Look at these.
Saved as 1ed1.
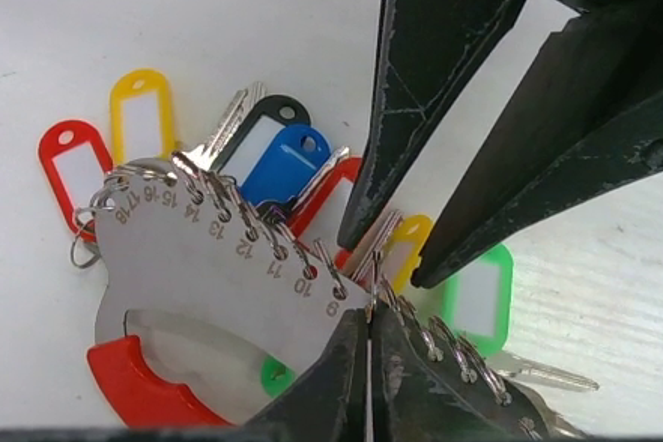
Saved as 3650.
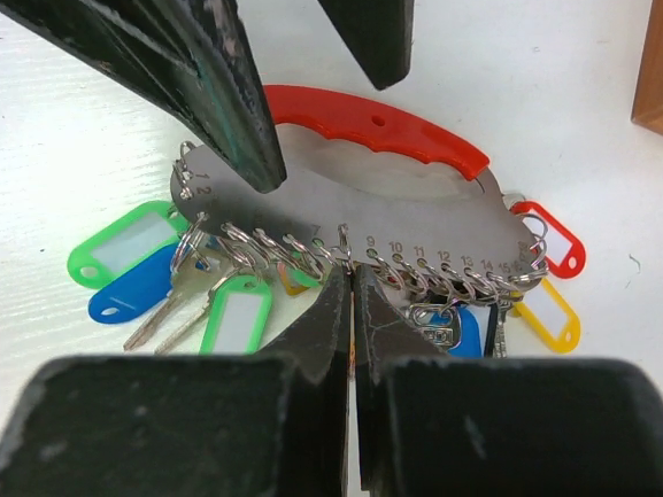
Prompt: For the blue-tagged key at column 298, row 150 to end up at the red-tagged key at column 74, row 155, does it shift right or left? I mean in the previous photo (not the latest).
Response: left

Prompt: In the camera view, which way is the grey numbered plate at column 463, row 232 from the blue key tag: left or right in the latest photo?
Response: right

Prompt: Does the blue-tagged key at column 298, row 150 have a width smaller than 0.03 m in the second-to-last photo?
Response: yes

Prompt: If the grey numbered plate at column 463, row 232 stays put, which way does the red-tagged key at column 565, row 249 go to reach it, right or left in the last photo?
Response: left

